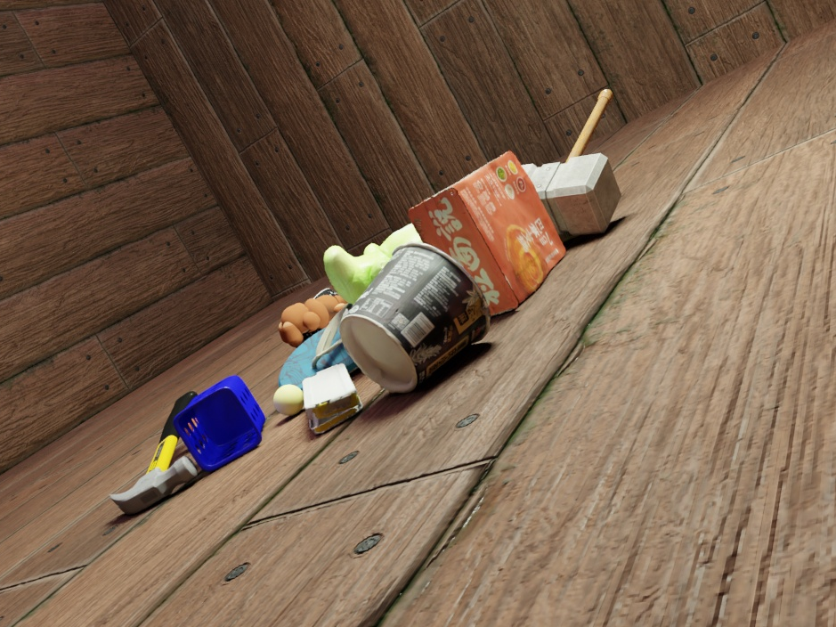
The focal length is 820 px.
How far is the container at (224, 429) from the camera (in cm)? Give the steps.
Edge pixels: (185, 446), (257, 402)
Physical span parallel to the image plane ≈ 10.7 cm
Span in pixels = √((257 - 185)² + (446 - 402)²) = 84 px
Distance = focal length · physical span / span in pixels = 820 · 10.7 / 84 = 104.5 cm
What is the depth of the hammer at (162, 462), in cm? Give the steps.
Edge pixels: (197, 393), (118, 507)
Physical span parallel to the image plane ≈ 19.2 cm
Span in pixels = √((197 - 118)² + (507 - 393)²) = 139 px
Distance = focal length · physical span / span in pixels = 820 · 19.2 / 139 = 113.3 cm
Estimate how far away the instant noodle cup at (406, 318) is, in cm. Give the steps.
Edge pixels: (352, 359), (468, 272)
Physical span parallel to the image plane ≈ 15.4 cm
Span in pixels = √((468 - 352)² + (359 - 272)²) = 145 px
Distance = focal length · physical span / span in pixels = 820 · 15.4 / 145 = 87.1 cm
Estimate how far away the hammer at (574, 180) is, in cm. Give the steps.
Edge pixels: (597, 96), (608, 225)
Physical span parallel to the image plane ≈ 19.5 cm
Span in pixels = √((608 - 597)² + (225 - 96)²) = 129 px
Distance = focal length · physical span / span in pixels = 820 · 19.5 / 129 = 124.0 cm
